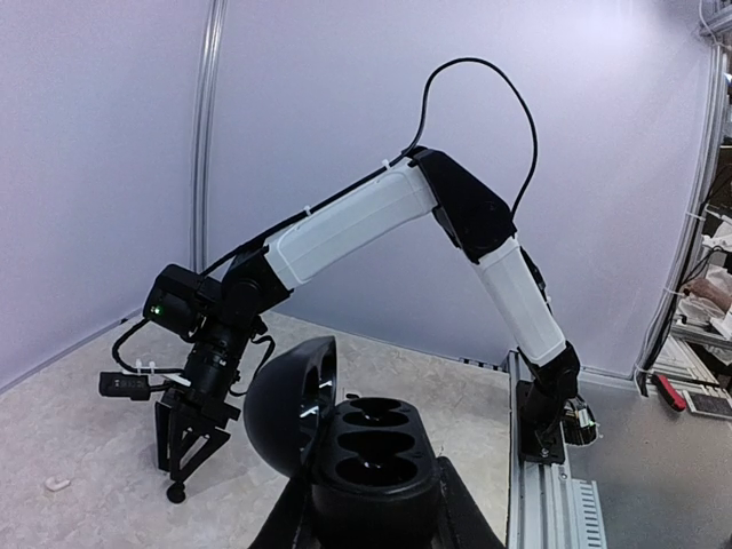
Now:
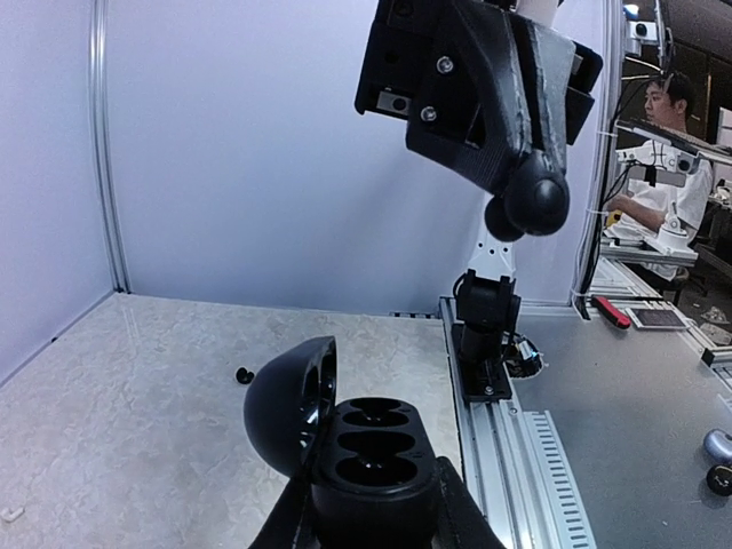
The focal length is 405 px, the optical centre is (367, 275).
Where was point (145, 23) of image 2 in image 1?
[263, 31]
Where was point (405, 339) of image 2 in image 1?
[472, 387]
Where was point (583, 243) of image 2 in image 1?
[656, 319]
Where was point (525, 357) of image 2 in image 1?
[582, 425]
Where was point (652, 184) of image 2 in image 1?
[729, 271]
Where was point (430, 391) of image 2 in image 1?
[488, 444]
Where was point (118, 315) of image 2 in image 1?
hidden
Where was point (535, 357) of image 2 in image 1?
[592, 426]
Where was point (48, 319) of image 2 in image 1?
[122, 300]
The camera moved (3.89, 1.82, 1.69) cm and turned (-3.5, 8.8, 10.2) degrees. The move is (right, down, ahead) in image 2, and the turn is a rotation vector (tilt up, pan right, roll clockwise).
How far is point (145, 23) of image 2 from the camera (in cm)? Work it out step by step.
Same point in image 1: (263, 31)
Lens distortion: too large to triangulate
Estimated depth ~ 62.6 cm
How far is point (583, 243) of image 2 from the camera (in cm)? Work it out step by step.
Same point in image 1: (656, 319)
Lens distortion: too large to triangulate
Estimated depth ~ 72.5 cm
